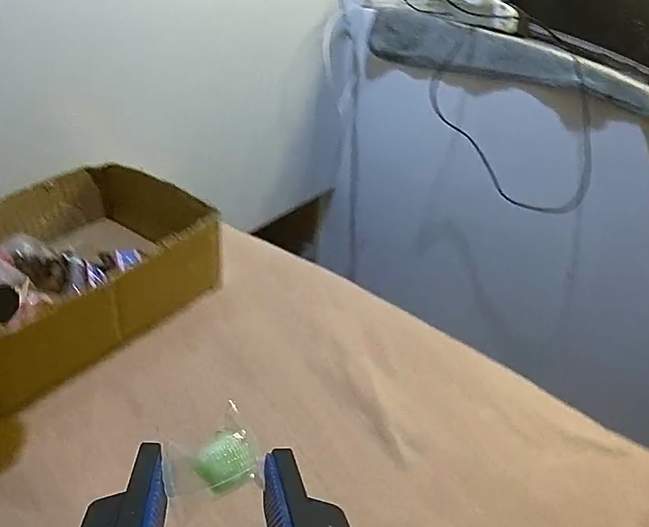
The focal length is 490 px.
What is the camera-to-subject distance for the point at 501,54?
0.597 meters

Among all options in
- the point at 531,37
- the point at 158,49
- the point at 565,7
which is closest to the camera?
the point at 158,49

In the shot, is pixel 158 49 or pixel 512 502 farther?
pixel 158 49

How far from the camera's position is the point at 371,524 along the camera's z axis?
0.221 metres

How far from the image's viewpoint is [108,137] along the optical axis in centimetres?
44.2

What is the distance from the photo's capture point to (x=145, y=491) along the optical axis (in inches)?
3.44

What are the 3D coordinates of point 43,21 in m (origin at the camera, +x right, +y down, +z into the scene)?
(-0.221, -0.220, 0.333)

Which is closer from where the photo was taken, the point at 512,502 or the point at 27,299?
the point at 512,502

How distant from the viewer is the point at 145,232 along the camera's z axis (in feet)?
1.353

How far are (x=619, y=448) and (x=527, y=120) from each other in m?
0.472

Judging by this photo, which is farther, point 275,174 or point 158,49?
point 275,174

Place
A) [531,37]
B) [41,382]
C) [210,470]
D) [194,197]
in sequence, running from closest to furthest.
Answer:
[210,470] < [41,382] < [194,197] < [531,37]

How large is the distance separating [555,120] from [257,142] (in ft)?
1.343

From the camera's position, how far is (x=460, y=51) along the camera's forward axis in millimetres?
630

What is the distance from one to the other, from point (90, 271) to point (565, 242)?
24.35 inches

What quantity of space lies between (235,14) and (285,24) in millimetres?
97

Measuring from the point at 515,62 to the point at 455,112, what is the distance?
125 millimetres

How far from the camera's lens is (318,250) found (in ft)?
3.084

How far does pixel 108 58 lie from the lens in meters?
0.406

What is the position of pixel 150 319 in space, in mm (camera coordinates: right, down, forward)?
(-119, 38, 319)

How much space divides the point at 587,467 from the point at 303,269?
0.264 metres

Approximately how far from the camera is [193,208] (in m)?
0.360

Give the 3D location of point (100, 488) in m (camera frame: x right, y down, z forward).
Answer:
(-0.113, 0.116, 0.213)
